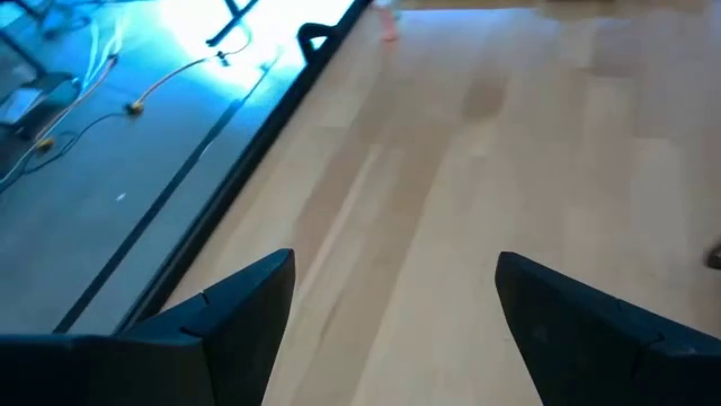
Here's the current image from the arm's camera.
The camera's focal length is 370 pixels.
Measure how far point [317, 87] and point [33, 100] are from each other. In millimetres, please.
3142 millimetres
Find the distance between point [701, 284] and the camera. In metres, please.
0.293 metres
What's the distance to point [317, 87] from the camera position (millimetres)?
575 millimetres
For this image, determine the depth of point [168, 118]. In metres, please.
2.279 metres
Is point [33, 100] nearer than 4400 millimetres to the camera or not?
yes
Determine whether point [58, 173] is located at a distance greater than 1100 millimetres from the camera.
yes
